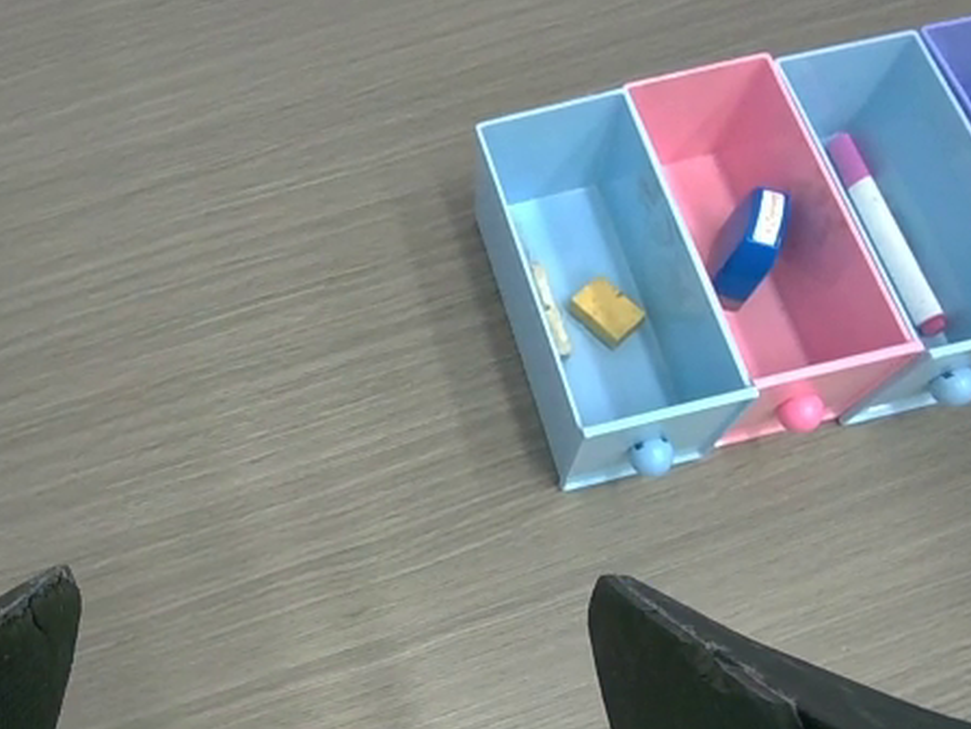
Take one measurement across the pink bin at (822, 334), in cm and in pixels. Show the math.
Physical span: about 17.9 cm
Opposite edges: (731, 61), (828, 418)
Span in the image = sqrt((828 - 731)^2 + (418 - 61)^2) = 370 px
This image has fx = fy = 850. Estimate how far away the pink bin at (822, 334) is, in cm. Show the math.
Depth = focal length * physical span / span in the image = 850 * 17.9 / 370 = 41.1 cm
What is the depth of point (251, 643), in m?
0.396
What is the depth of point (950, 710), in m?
0.375
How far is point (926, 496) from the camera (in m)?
0.407
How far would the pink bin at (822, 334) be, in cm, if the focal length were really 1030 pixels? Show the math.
Depth = focal length * physical span / span in the image = 1030 * 17.9 / 370 = 49.8 cm
